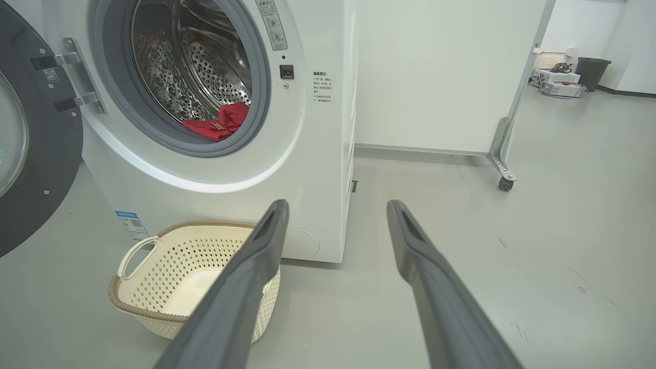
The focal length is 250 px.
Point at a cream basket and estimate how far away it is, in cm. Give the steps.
Location: (158, 293)
Opposite edges: (135, 316), (204, 221)
Size in the image = √((204 − 135)² + (316 − 221)²) = 117 px
Physical size ≈ 21.1 cm
Depth = focal length × physical size / size in the image = 250 × 21.1 / 117 = 45.1 cm
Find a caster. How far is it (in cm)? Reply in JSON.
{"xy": [504, 183], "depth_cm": 86.0}
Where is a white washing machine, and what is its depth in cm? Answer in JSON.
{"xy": [162, 59], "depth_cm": 62.9}
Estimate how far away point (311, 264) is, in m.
0.61
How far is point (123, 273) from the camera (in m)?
0.42
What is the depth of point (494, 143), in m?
0.94
